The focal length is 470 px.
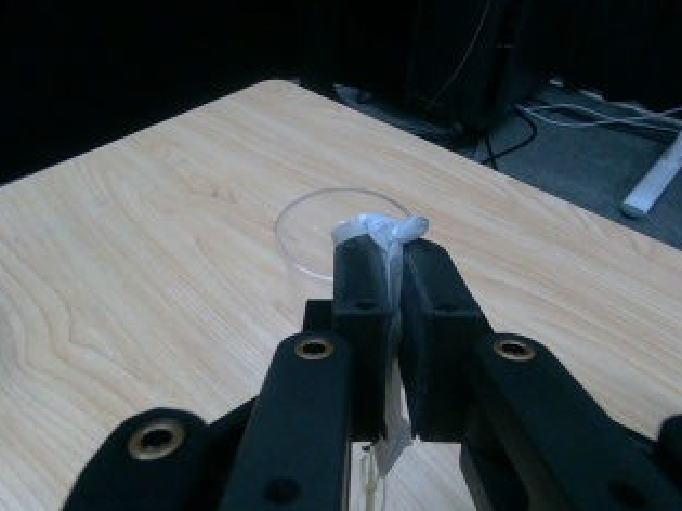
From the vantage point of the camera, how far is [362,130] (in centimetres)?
49.1

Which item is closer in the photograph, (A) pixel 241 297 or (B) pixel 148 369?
(B) pixel 148 369

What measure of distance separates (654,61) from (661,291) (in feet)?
5.881

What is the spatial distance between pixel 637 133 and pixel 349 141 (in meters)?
1.705

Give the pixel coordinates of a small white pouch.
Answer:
(377, 230)

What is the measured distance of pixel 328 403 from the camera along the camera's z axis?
6.0 cm

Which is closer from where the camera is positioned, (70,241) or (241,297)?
(241,297)

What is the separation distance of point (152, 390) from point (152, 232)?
0.467 ft

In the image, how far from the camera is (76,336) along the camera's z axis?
292 mm

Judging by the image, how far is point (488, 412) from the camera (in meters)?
0.066

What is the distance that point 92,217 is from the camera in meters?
0.376

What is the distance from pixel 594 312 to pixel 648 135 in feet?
5.791

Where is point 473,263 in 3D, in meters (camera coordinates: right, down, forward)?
(0.098, 0.006, 0.351)

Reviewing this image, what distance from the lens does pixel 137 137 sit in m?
0.467

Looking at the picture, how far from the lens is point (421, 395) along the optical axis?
0.262 ft

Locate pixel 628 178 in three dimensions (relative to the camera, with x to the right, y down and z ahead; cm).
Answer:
(92.8, -24.8, 151.1)

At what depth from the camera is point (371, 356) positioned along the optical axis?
79 mm

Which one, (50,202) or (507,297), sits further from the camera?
(50,202)
